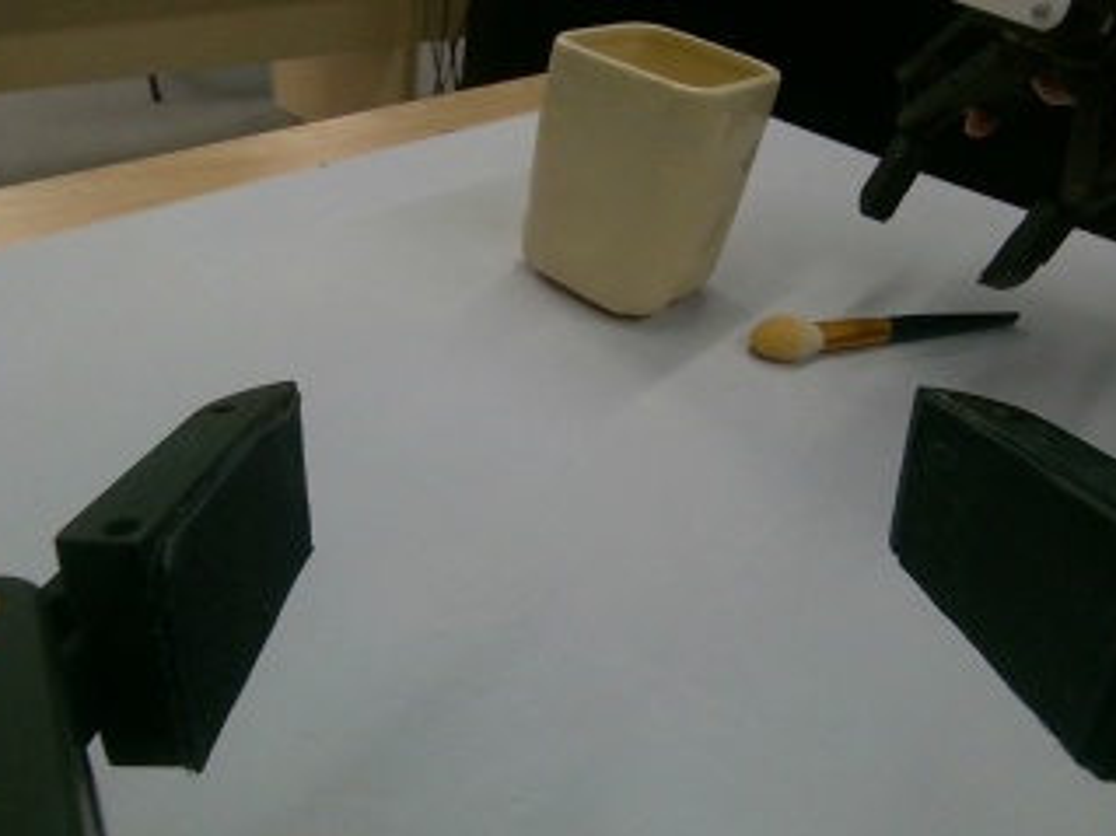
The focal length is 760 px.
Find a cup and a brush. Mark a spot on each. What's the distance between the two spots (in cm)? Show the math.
Cup: at (655, 110), depth ≈ 30.1 cm
Brush: at (788, 341), depth ≈ 35.7 cm
Difference across the image ≈ 11.2 cm
Depth difference = 35.7 - 30.1 = 5.6 cm
Distance = √(difference across the image² + depth difference²) = √(11.2² + 5.6²) = 12.5 cm
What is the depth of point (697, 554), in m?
0.262
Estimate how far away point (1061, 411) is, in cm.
36.4
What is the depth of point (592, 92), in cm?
31.5
